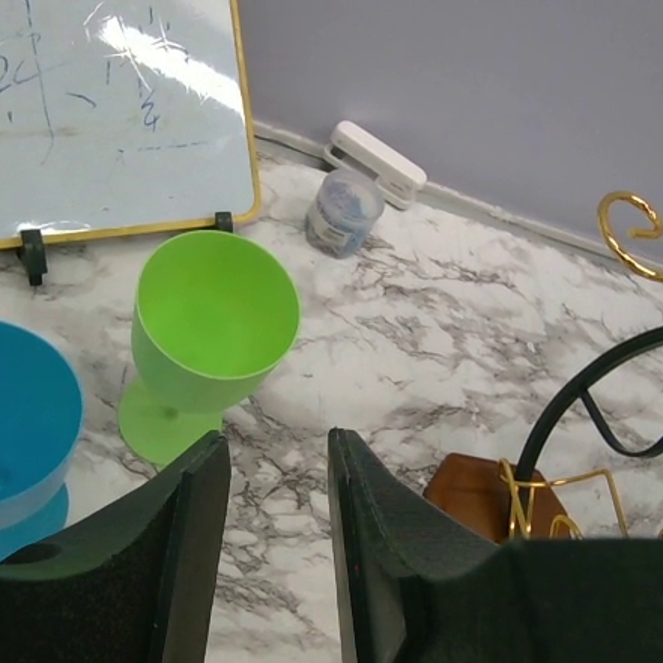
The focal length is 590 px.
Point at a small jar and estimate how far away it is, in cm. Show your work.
Location: (346, 211)
Endpoints: (324, 252), (363, 176)
Span in the image = sqrt((363 - 324)^2 + (252 - 176)^2) = 85 px
Physical span: about 7.4 cm
Depth = focal length * physical span / span in the image = 590 * 7.4 / 85 = 51.4 cm
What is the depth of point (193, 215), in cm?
47.1
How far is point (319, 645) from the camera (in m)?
0.396
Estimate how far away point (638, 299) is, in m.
0.685
